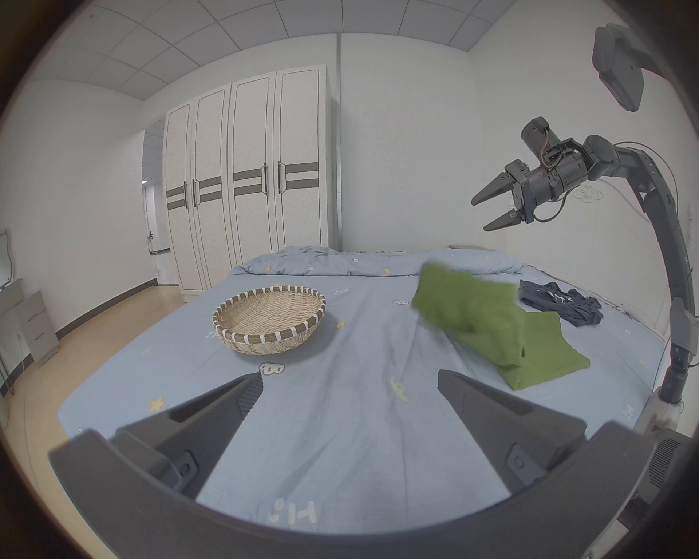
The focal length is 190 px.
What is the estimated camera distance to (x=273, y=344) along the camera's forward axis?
1.032 ft

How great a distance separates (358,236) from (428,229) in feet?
2.410

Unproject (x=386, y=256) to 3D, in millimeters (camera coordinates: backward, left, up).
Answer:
(-1010, -202, 129)

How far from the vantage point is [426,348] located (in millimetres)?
387

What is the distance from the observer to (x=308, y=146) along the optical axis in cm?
116.1

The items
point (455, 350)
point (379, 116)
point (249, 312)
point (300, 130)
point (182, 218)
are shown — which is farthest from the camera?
point (379, 116)

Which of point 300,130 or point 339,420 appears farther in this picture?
point 300,130

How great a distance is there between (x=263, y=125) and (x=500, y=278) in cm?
186.4

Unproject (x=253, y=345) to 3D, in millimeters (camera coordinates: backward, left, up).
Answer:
(-309, 174, -119)

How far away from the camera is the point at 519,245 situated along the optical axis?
1.177 metres

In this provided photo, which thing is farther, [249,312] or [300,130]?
[300,130]

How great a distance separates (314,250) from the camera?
1.144 metres

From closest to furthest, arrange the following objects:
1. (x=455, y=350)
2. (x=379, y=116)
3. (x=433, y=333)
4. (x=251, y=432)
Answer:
(x=251, y=432)
(x=455, y=350)
(x=433, y=333)
(x=379, y=116)

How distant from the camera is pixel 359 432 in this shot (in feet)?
0.710

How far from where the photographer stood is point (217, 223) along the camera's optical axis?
1336 mm

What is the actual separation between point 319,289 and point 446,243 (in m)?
1.704

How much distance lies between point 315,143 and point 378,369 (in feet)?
4.724

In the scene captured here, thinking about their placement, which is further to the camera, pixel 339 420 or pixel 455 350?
pixel 455 350

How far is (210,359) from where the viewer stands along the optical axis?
0.338 metres

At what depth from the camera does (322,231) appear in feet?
4.485

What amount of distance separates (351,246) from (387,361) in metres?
1.657

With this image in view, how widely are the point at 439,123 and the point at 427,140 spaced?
24.5cm

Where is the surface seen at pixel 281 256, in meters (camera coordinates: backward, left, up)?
(-1.048, 0.394, 0.135)
